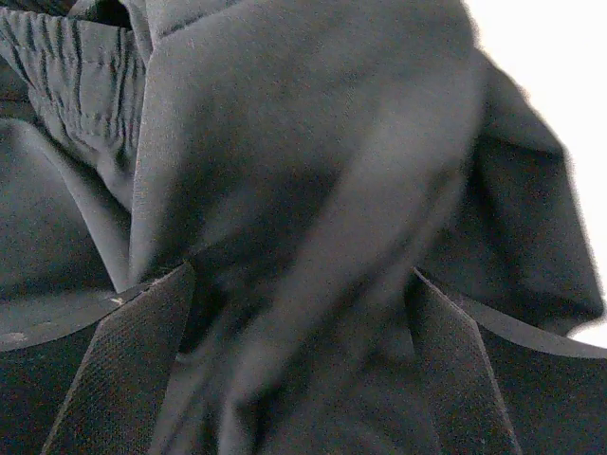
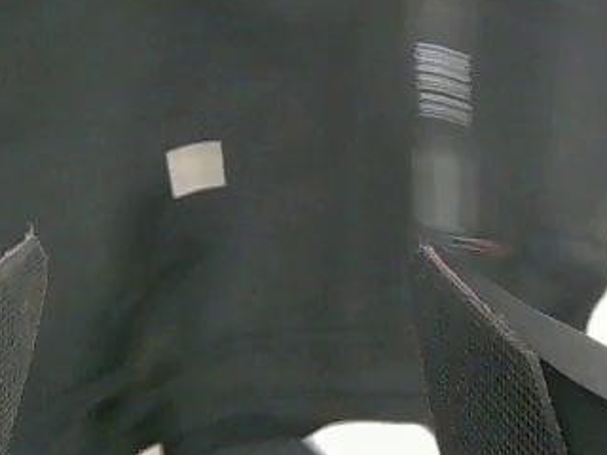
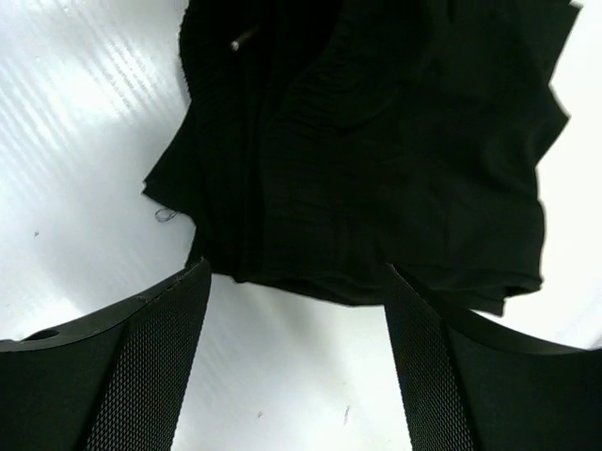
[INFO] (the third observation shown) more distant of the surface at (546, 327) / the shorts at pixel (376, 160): The surface at (546, 327)
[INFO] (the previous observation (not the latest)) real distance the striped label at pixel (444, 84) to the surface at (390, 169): 4.5 cm
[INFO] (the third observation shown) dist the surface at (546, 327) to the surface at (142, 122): 40.3 cm
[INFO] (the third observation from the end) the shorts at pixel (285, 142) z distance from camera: 12.2 cm
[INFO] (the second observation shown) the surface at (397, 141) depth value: 32.3 cm
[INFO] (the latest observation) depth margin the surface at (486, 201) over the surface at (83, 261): 2.9 cm
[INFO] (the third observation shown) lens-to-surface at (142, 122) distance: 18.5 cm
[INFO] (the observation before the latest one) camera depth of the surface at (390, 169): 32.4 cm
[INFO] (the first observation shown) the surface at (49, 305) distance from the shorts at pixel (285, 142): 14.4 cm
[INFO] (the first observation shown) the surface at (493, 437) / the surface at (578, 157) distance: 17.5 cm
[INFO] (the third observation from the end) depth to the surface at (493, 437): 7.5 cm
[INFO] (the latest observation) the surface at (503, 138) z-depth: 21.9 cm
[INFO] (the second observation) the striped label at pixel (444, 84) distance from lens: 32.5 cm
